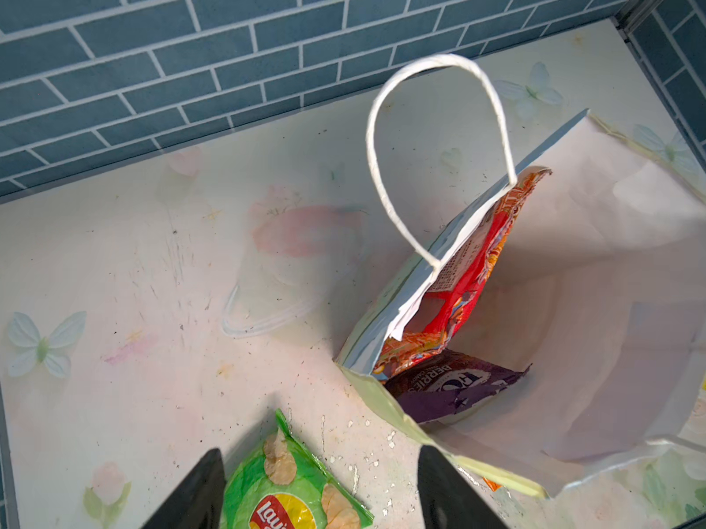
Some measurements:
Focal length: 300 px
A string stretched from the surface at (36,419) to the surface at (179,452) would measure 19.8 cm.
Between the surface at (480,248) and the surface at (179,452), the one closer to the camera is the surface at (480,248).
From the lens, the surface at (236,492) is about 32.5 cm away.
